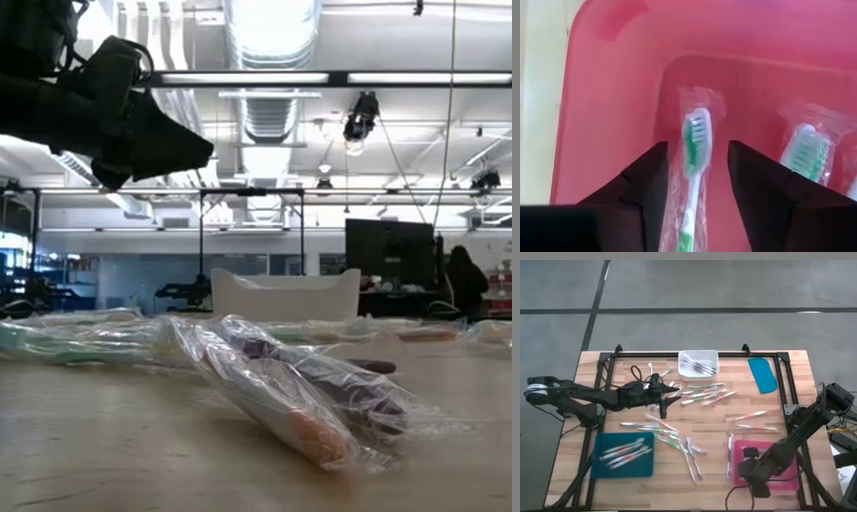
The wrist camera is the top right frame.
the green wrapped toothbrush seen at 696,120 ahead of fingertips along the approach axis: 0.01 metres
